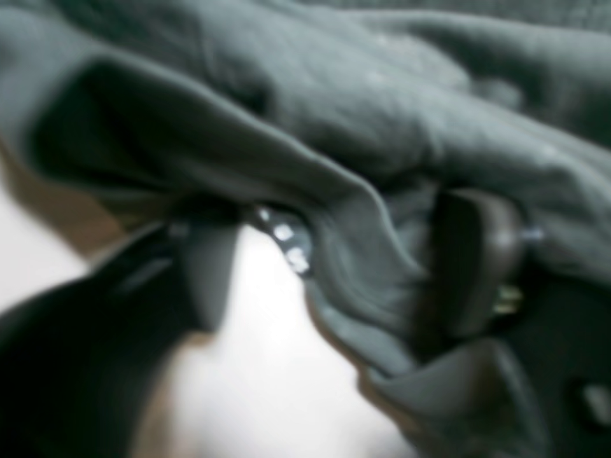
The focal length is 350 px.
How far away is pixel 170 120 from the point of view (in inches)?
3.61

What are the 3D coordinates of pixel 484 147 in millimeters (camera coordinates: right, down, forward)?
(45, -20, 82)

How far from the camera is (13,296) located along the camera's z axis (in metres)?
0.11

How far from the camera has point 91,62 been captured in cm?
9.0

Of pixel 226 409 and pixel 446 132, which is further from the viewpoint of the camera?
pixel 226 409

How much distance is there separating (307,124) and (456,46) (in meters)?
0.05

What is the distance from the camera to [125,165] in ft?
0.32

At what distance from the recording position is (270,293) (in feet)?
0.36

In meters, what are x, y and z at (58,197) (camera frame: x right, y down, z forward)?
(-0.068, -0.009, 0.103)

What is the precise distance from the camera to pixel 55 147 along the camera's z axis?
0.09m

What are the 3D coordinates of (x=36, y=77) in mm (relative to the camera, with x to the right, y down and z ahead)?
(-65, -37, 91)

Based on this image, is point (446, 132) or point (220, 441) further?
point (220, 441)

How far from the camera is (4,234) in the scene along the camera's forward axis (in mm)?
111

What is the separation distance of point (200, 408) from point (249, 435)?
18 mm

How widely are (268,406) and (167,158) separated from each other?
0.08 meters

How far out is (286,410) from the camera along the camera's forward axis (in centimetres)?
11.5

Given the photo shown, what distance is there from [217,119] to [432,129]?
54mm

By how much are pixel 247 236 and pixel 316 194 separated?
0.075 ft

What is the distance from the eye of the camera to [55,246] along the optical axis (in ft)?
0.36

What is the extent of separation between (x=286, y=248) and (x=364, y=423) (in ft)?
0.22
